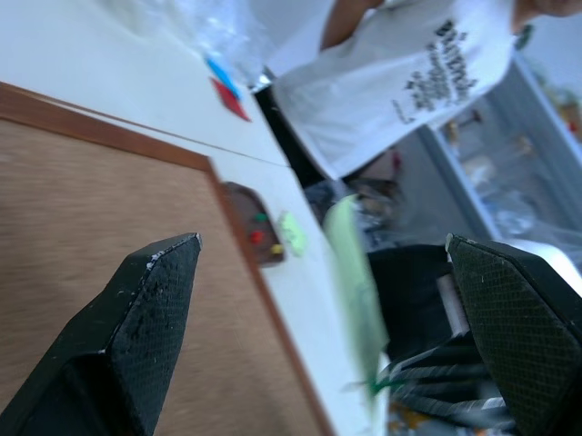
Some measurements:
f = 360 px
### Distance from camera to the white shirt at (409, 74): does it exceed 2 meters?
Nope

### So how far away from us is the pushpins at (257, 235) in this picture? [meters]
0.343 meters

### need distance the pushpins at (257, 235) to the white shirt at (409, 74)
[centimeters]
78.7 centimeters

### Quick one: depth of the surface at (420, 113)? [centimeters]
102.1 centimeters

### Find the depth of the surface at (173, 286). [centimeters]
8.2 centimeters

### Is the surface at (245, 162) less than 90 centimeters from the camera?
Yep

